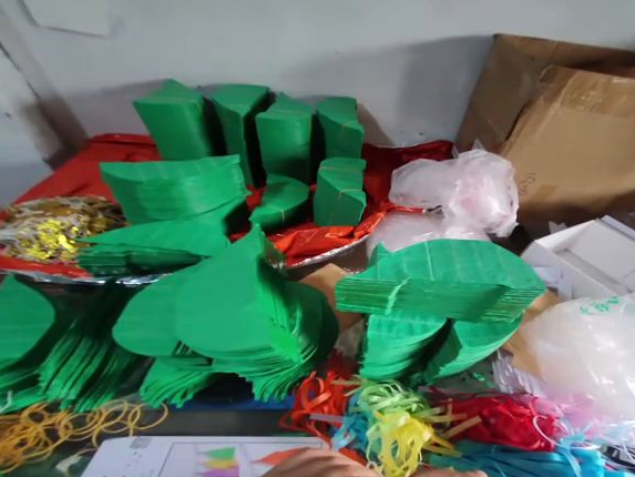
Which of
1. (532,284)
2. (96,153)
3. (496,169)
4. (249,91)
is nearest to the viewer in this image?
(532,284)

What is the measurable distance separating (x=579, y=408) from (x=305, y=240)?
0.619 metres

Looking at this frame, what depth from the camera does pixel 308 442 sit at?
1.472 feet

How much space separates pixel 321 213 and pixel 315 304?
37.9cm

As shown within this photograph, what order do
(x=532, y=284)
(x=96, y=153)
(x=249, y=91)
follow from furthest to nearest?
1. (x=96, y=153)
2. (x=249, y=91)
3. (x=532, y=284)

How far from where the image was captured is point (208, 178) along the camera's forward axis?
74.1 cm

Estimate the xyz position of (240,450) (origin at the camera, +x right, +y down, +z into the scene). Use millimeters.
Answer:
(-110, 379, 439)

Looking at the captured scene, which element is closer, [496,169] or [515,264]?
[515,264]

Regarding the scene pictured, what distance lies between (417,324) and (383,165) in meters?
0.789

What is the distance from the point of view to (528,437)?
34.9 centimetres

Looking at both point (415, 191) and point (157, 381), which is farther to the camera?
point (415, 191)

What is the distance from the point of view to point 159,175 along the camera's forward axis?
2.272 feet

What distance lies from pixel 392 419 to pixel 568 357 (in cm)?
28.9

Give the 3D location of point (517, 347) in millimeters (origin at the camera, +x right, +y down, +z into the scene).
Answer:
(312, 221, 472)

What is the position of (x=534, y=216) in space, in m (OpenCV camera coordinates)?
(0.589, -0.087, 0.896)

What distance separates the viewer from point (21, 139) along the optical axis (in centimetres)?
109.0

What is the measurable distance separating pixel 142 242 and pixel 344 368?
1.510 ft

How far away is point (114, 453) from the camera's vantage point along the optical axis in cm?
46.1

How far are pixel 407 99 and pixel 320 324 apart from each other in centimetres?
83.7

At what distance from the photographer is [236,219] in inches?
34.21

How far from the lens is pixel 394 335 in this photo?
404 mm

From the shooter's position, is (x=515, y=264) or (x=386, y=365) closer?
(x=515, y=264)

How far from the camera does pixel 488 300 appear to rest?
0.373 meters
